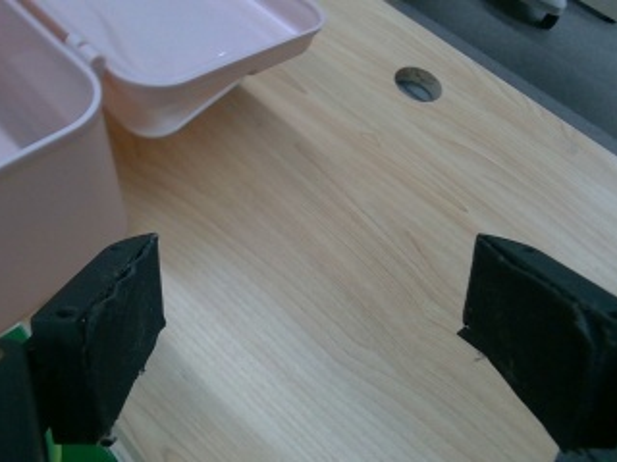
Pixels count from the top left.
(1) Which has the lower depth value, point [467, 255] or point [87, 407]?
Solution: Point [87, 407].
(2) What depth does the camera see point [240, 70] at?
Solution: 9.5 inches.
(3) How far back from the lens is point [301, 441]?
Solution: 9.8 inches.
(4) Let me know the depth of point [558, 256].
Solution: 14.3 inches.
(5) Could you tell me how far apart point [558, 256] and point [301, 441] really are?
Solution: 10.3 inches.
(6) Is point [240, 116] in excess of 7 inches from the lens?
Solution: Yes.
(7) So how far away from us is point [64, 99] in this picture?
Solution: 8.6 inches.
